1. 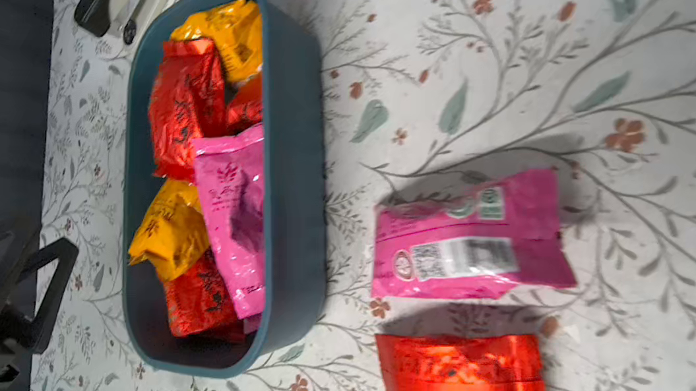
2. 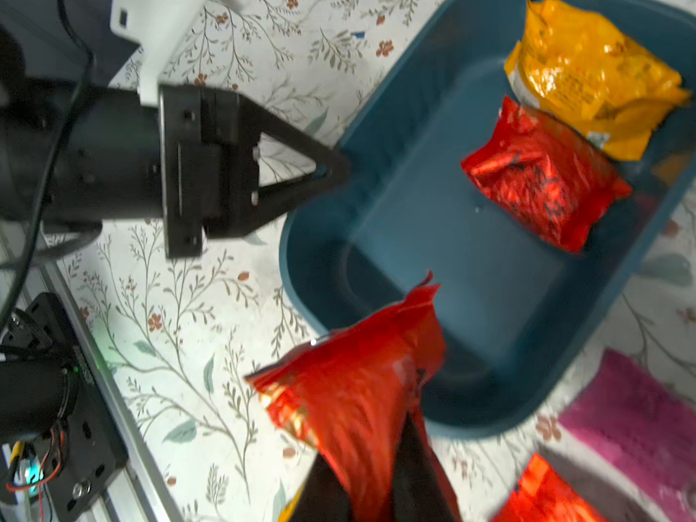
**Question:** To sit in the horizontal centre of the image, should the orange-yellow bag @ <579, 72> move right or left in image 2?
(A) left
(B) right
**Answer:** A

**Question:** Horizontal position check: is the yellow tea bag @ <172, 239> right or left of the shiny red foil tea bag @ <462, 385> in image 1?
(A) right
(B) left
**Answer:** B

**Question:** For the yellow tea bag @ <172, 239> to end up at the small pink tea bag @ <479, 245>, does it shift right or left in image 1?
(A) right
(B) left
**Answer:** A

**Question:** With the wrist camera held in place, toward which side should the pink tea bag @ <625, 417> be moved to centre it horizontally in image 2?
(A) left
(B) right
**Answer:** A

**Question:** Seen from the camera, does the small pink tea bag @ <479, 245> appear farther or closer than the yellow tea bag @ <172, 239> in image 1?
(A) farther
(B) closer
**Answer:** B

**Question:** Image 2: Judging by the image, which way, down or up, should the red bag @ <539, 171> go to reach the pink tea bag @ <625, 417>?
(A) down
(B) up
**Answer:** A

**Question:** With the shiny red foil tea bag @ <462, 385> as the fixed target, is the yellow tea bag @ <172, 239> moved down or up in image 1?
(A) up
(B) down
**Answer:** B

